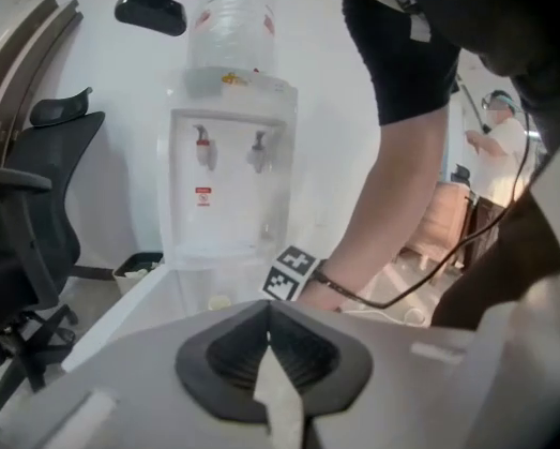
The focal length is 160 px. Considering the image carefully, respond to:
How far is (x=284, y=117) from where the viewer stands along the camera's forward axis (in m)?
0.31

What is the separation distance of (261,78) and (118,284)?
2.672 ft

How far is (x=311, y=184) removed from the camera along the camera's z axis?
2.799 feet

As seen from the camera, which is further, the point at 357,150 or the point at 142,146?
the point at 357,150

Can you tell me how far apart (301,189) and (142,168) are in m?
0.78

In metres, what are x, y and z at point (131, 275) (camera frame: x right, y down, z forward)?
(-0.596, 0.216, 0.477)

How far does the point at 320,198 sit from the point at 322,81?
67.2cm

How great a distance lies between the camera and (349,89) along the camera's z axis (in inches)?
30.86

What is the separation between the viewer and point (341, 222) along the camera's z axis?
1.00m

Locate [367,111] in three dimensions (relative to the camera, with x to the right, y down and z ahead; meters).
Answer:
(0.586, -0.719, 0.866)

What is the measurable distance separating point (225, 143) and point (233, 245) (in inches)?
9.01

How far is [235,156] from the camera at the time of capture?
310 millimetres

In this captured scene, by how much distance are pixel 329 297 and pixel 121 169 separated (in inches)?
35.71

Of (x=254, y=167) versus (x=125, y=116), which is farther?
(x=125, y=116)

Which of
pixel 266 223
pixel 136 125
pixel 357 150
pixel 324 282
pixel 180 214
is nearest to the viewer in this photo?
pixel 324 282

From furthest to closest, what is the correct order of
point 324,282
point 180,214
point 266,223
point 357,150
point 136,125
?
1. point 357,150
2. point 136,125
3. point 266,223
4. point 180,214
5. point 324,282

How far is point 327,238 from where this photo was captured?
0.99m

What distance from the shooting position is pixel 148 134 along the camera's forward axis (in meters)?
0.51

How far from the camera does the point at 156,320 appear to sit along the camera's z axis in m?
0.23

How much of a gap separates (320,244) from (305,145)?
58.2 centimetres

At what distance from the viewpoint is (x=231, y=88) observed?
254 millimetres

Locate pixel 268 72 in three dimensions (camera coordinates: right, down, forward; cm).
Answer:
(-3.6, -75.4, 61.7)
